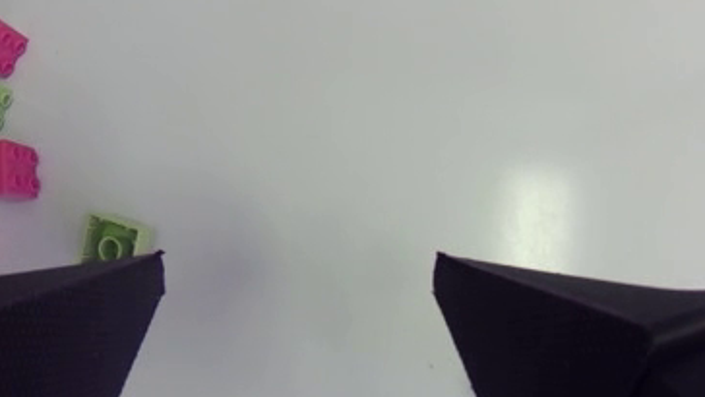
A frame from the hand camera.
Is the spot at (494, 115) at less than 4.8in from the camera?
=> no
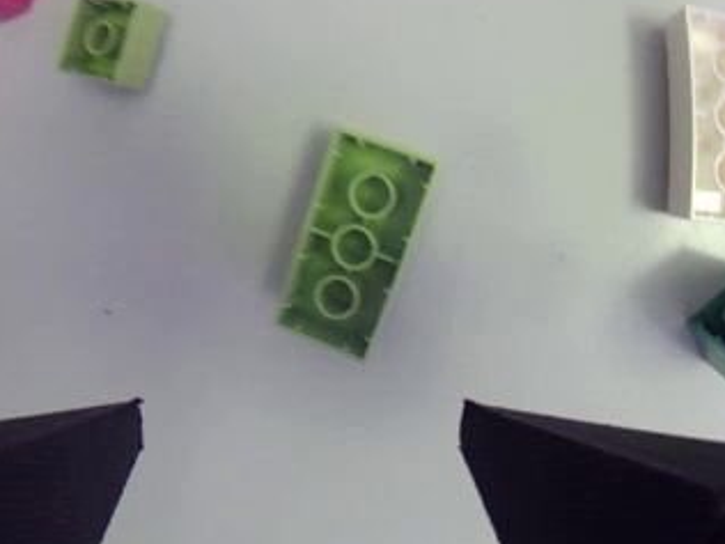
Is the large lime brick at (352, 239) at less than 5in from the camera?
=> no
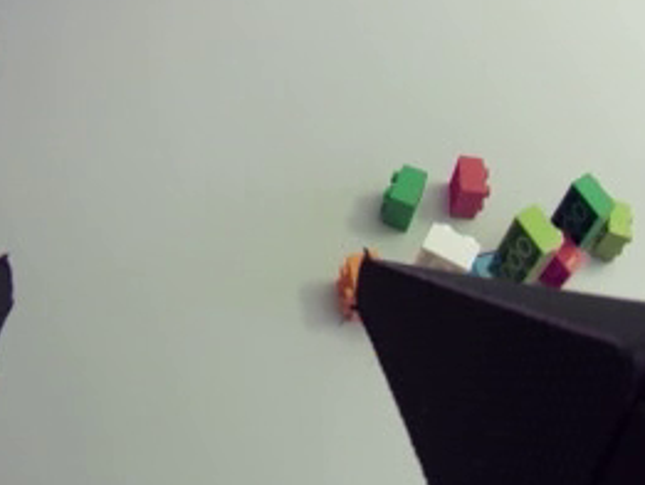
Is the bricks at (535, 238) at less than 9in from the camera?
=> no
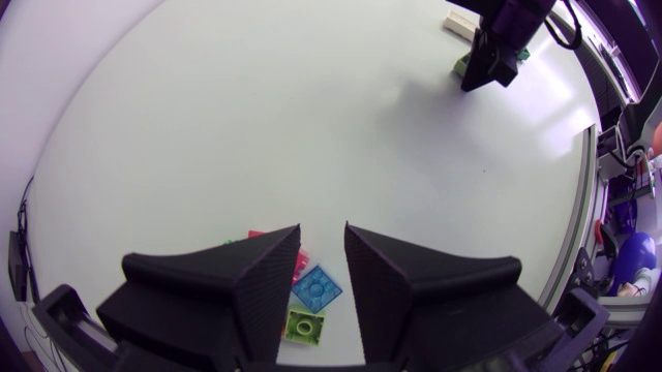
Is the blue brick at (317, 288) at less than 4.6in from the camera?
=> no
